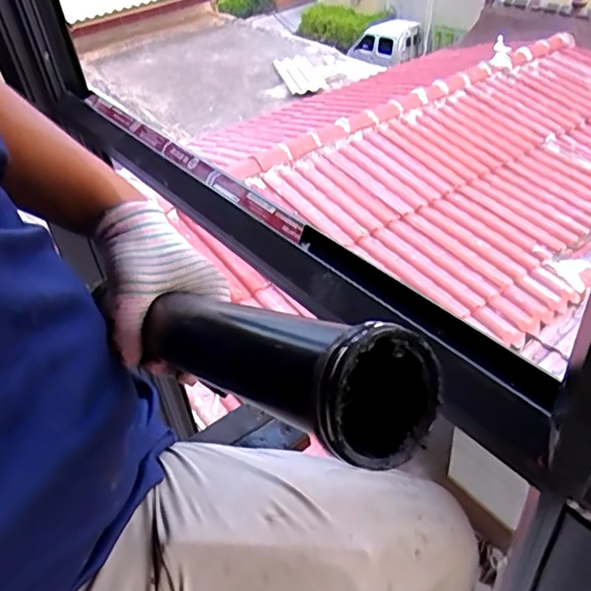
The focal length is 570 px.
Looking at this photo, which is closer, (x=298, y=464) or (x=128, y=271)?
(x=128, y=271)

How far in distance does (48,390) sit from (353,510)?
279mm

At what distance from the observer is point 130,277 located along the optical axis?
39.7cm

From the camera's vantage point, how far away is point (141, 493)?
437mm

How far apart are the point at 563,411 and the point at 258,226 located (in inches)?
18.40

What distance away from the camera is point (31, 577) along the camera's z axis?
323 mm

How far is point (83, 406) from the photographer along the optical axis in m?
0.34

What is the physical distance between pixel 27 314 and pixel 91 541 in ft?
0.55

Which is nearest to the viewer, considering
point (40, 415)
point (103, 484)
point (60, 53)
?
point (40, 415)

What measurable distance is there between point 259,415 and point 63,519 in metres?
0.33

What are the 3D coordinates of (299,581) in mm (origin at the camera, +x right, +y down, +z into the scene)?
(3, 213, 421)

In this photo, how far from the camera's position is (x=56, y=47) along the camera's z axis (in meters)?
1.26

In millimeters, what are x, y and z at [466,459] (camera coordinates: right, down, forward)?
(416, 398, 1377)

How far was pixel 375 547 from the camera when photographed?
1.502ft

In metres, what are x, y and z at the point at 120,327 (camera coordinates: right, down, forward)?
(-0.121, 0.022, 0.392)

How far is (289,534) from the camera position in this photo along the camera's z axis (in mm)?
439

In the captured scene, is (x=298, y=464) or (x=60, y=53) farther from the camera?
(x=60, y=53)

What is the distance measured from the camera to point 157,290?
408 millimetres

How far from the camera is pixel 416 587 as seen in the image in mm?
464

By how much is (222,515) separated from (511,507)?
1101 millimetres

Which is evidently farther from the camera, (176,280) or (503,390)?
(503,390)

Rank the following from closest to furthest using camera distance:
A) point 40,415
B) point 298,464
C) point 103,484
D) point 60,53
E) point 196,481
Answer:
point 40,415 < point 103,484 < point 196,481 < point 298,464 < point 60,53

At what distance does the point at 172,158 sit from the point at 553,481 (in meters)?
0.79
